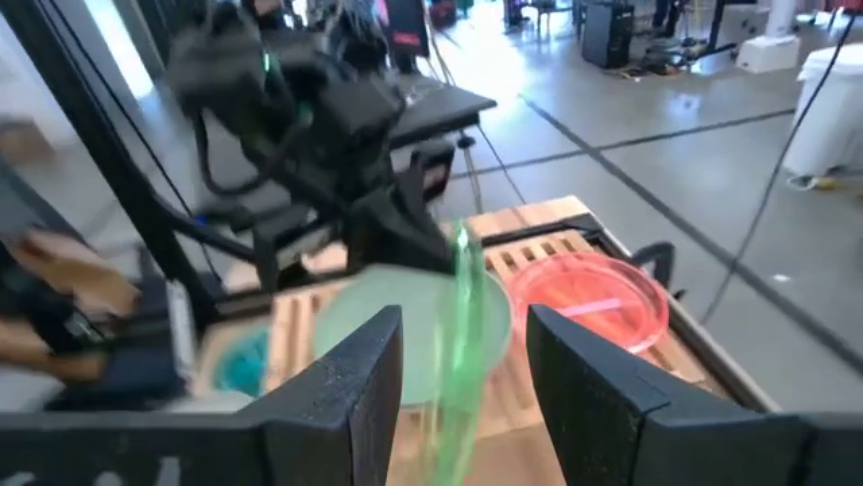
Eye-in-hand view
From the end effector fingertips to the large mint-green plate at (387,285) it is 392 mm.
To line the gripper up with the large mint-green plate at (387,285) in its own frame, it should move 56 mm left and 161 mm down.
